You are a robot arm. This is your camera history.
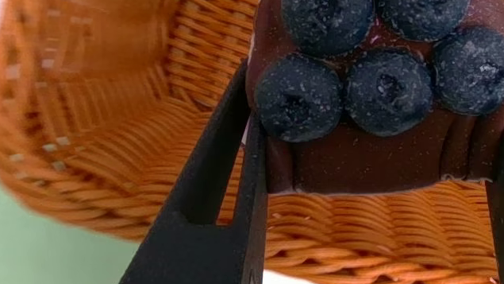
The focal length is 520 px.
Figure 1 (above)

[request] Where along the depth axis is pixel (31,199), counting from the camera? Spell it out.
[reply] One hundred seventy-five millimetres.
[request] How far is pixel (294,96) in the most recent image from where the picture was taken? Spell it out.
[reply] One hundred millimetres.
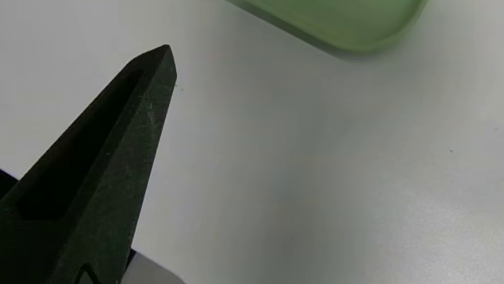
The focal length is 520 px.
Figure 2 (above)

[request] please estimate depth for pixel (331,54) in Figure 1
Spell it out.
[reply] One hundred millimetres.
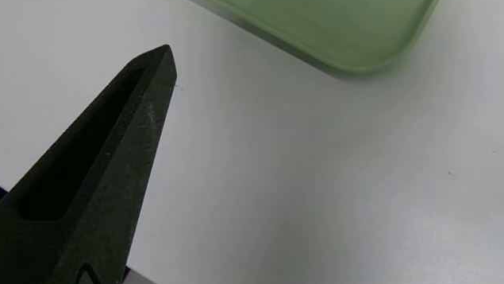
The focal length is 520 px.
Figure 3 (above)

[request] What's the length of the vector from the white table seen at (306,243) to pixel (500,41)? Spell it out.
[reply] One hundred forty-nine millimetres.
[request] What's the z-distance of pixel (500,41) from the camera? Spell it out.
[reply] Two hundred fifty-eight millimetres.
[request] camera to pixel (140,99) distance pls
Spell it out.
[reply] One hundred two millimetres.
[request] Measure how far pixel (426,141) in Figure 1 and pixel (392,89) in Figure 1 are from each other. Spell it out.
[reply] Sixteen millimetres.
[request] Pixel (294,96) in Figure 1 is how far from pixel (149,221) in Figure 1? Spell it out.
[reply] Ninety-three millimetres.
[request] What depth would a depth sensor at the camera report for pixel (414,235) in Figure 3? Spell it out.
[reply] Two hundred sixty-three millimetres.
